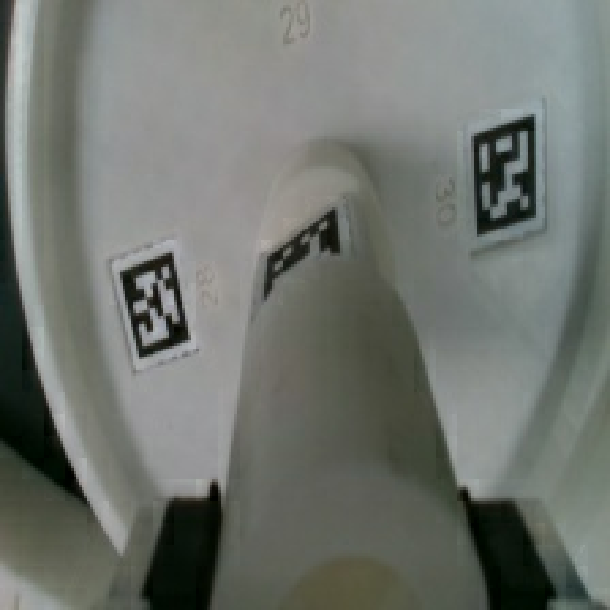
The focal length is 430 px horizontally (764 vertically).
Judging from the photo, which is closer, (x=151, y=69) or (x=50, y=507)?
(x=151, y=69)

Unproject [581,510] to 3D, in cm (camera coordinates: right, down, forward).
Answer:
(9.5, 4.1, 15.1)

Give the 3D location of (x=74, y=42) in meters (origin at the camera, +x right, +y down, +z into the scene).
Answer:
(-0.075, -0.047, 0.139)

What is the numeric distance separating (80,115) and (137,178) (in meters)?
0.021

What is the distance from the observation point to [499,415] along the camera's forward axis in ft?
0.541

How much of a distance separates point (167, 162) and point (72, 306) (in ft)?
0.152

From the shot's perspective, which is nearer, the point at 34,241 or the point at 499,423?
the point at 34,241

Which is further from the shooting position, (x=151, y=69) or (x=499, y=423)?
(x=499, y=423)

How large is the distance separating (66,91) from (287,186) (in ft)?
0.243

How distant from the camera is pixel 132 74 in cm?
14.3

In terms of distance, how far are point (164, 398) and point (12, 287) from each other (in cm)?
6.1

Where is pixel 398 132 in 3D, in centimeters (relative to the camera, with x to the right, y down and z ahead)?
(3.0, -3.2, 14.5)

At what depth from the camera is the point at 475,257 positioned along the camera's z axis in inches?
6.02

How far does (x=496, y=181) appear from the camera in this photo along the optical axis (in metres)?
0.147

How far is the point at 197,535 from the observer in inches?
3.13

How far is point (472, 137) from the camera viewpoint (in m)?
0.145

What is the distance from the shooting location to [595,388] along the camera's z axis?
0.151 metres

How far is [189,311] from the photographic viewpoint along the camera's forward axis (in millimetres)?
160

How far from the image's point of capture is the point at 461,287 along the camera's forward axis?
6.11 inches

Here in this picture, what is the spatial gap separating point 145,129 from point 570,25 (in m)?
0.139

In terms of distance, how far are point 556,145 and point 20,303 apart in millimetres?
195
